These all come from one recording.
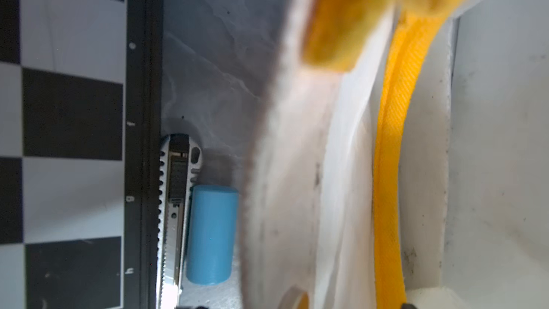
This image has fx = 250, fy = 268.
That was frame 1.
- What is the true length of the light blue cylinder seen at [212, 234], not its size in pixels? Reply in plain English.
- The longest visible dimension of the light blue cylinder seen at [212, 234] is 0.060 m.
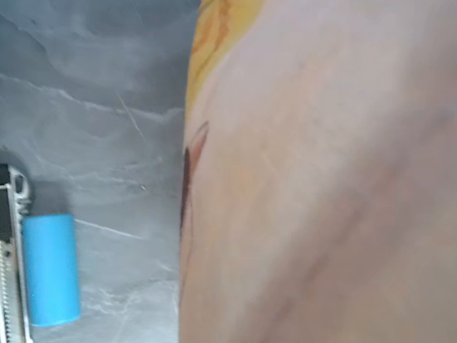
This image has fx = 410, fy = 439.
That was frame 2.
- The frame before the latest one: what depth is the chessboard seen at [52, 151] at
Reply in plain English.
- The distance from the camera to the chessboard seen at [52, 151] is 0.112 m.
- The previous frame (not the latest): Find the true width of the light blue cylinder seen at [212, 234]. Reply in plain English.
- The width of the light blue cylinder seen at [212, 234] is 0.029 m.
